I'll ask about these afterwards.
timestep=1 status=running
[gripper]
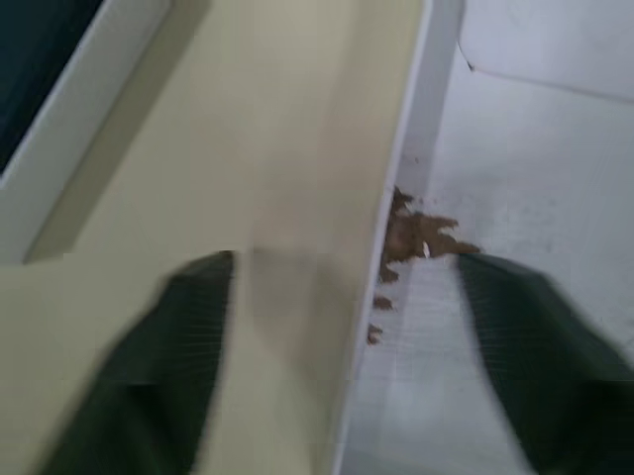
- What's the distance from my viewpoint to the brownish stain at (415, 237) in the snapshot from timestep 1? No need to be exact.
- ~12cm
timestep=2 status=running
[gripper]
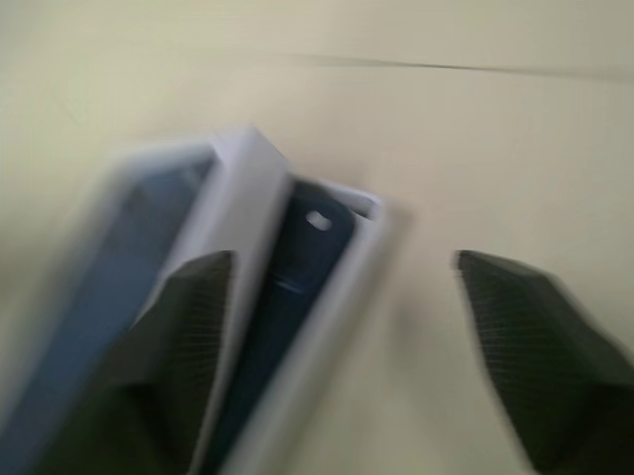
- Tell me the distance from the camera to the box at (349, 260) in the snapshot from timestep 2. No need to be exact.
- ~14cm
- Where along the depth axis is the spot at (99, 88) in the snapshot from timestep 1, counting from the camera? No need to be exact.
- ~11cm
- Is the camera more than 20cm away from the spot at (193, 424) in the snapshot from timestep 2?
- nope
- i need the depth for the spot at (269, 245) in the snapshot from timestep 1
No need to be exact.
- ~11cm
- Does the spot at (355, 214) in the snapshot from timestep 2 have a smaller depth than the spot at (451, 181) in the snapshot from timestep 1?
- nope
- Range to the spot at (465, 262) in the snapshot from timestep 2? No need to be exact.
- ~10cm
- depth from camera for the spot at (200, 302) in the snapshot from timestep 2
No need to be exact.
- ~8cm
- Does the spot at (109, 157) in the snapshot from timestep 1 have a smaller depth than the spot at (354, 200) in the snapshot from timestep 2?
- yep
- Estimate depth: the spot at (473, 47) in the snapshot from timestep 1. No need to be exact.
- ~13cm
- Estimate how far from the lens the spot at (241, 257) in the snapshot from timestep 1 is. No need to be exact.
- ~11cm
